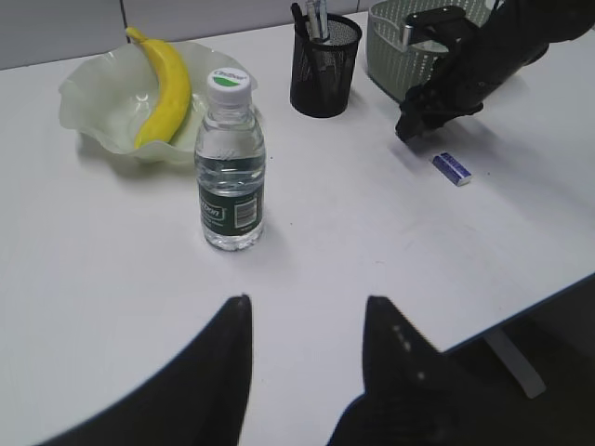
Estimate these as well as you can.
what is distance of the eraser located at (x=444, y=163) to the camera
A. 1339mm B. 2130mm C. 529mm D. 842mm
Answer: C.
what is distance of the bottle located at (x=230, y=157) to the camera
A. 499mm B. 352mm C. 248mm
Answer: B.
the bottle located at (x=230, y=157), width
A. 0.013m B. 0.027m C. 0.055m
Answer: C.
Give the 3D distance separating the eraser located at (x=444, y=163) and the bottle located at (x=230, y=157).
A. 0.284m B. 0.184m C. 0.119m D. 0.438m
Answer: A.
